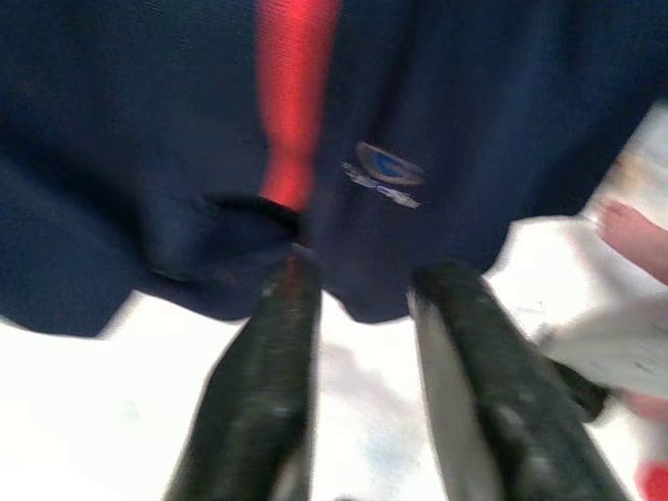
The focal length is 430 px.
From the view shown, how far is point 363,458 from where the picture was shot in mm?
713

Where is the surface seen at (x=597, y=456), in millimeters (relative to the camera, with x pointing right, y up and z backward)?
(36, -29, -58)

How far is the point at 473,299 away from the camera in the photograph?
2.87 inches

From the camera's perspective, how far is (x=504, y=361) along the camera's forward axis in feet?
0.198

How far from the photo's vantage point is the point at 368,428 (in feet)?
2.405

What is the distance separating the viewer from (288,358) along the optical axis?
2.39 inches

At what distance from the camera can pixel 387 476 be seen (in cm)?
70.5

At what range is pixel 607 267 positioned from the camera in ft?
2.933

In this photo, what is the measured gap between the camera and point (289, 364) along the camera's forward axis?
60 mm

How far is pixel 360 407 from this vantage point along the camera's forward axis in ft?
2.449
